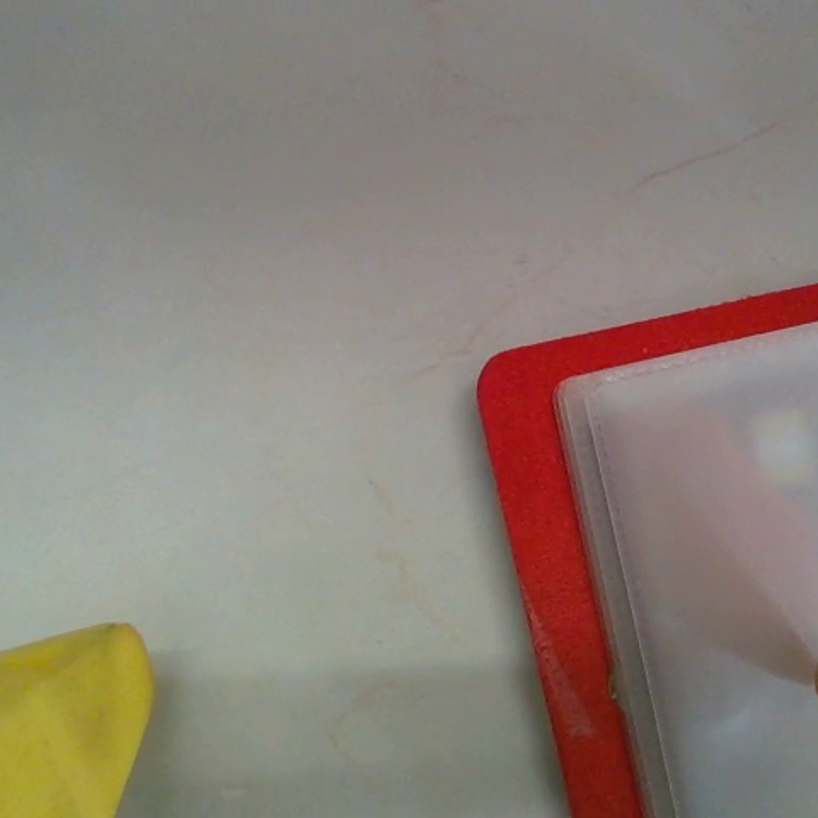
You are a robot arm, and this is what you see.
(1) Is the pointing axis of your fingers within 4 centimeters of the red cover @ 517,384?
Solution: yes
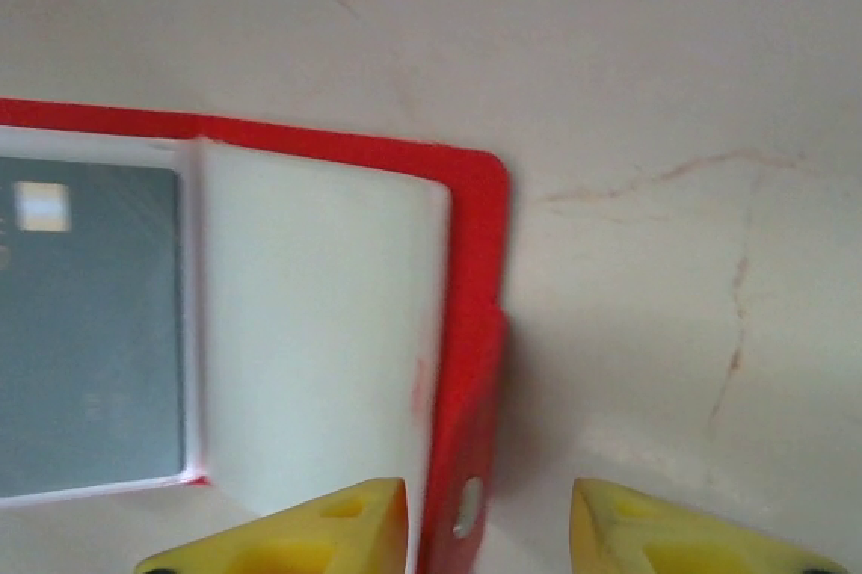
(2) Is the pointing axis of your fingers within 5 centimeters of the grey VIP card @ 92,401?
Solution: no
